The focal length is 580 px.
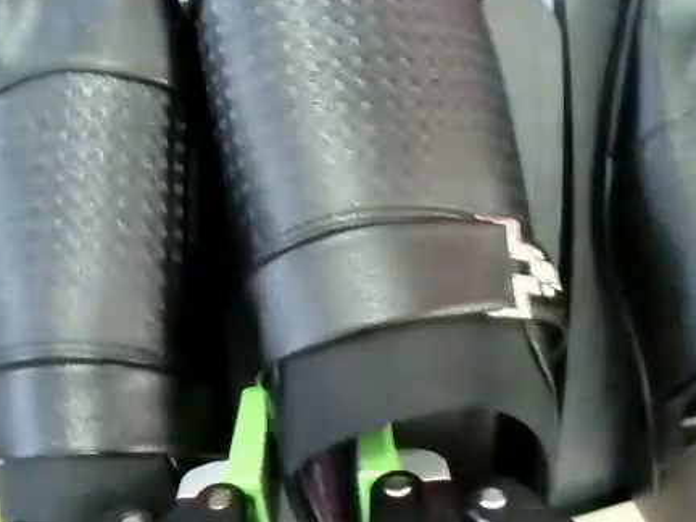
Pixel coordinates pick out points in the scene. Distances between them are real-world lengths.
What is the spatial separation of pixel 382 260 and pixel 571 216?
123mm

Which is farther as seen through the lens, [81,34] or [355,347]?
[81,34]

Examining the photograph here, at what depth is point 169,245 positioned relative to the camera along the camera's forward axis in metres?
0.142

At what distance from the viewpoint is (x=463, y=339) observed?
0.366 ft

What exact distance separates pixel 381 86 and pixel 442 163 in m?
0.021

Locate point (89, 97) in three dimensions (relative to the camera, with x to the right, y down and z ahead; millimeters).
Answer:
(-65, -42, 134)

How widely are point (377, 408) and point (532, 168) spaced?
0.407 ft

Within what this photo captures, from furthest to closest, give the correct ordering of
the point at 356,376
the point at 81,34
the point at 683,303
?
the point at 683,303 → the point at 81,34 → the point at 356,376

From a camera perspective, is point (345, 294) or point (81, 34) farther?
point (81, 34)

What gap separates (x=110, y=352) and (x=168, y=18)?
9.1 cm

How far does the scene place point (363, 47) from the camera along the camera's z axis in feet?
0.397

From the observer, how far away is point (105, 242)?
0.132 meters

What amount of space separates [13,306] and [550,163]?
0.574 ft

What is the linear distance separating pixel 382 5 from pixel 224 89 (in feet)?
0.136

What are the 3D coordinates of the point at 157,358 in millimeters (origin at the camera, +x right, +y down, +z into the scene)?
(-46, 24, 135)

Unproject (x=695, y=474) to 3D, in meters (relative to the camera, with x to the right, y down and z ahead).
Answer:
(0.127, 0.077, 0.177)

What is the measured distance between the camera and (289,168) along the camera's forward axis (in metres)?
0.121

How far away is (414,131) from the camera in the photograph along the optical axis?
4.75 inches

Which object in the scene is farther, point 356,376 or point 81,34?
point 81,34

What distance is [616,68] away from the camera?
187 millimetres

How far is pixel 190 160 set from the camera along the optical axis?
149 millimetres

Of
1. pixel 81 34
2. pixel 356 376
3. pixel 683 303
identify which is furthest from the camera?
pixel 683 303

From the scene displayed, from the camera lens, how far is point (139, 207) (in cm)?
13.7
